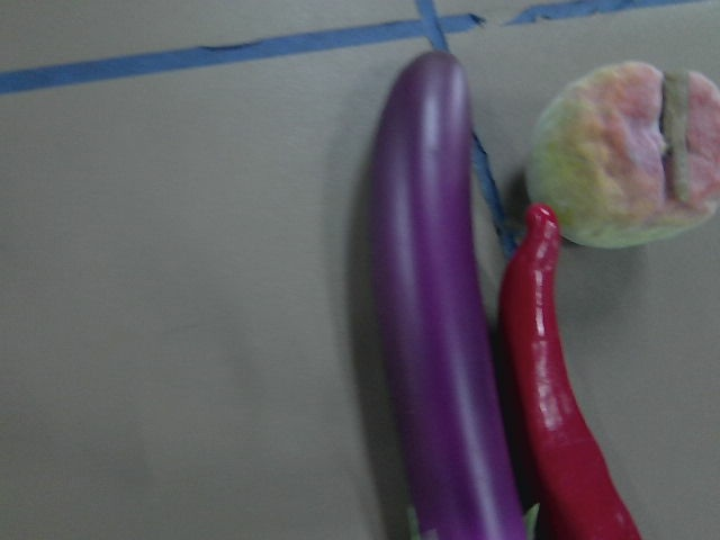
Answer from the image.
pixel <710, 29> to pixel <308, 447> depth separation: 9 centimeters
pixel <533, 104> to pixel <614, 79> depth separation: 5 centimeters
pixel <329, 125> to pixel <104, 374> depth separation: 4 centimeters
camera range to pixel <195, 276>: 21 centimeters
